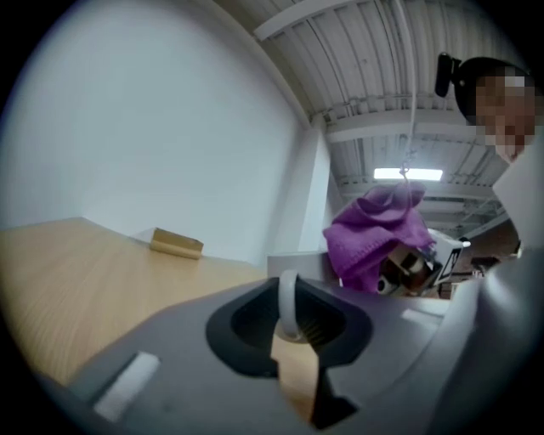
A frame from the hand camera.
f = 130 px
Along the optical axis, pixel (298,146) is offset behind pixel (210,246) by 0.75 metres.
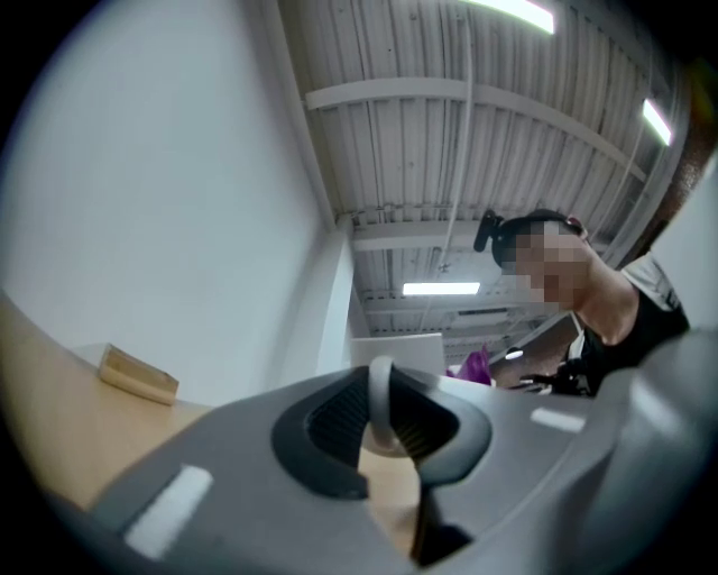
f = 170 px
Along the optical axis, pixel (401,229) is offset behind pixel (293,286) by 0.84 metres.
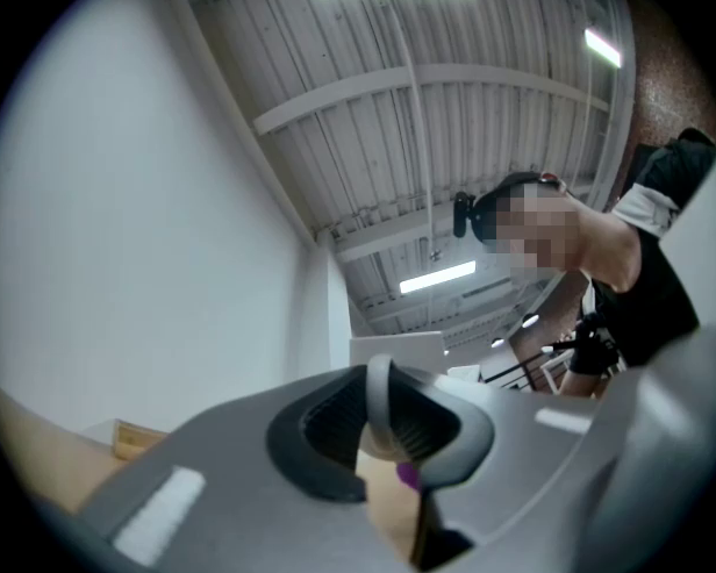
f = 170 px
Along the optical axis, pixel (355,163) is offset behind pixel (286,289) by 0.28 metres.
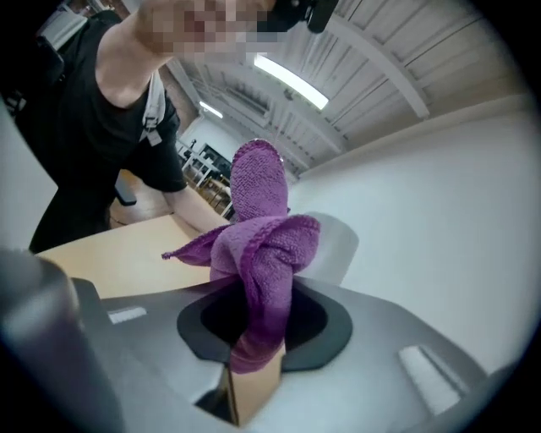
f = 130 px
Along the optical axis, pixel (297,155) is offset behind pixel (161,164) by 3.42 metres.
